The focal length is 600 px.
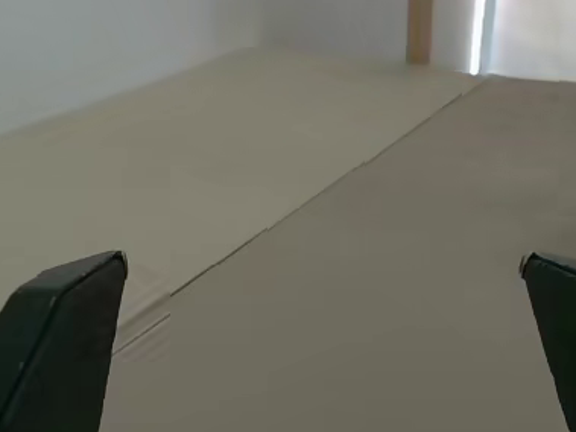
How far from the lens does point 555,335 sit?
96 mm

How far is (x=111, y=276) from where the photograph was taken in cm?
9.6

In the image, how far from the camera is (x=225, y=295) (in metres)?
0.374

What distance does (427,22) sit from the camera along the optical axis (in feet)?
2.863

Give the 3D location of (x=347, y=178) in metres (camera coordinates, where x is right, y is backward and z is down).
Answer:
(0.052, -0.532, -0.033)

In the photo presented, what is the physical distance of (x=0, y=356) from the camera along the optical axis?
0.215 ft

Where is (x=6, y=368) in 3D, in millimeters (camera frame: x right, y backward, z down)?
(-31, -64, 17)

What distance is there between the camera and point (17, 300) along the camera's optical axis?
0.245ft

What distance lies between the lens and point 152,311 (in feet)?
1.181

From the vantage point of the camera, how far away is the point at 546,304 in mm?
99

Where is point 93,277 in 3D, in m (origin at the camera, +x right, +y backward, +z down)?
(-0.029, -0.087, 0.009)

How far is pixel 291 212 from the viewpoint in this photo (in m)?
0.478
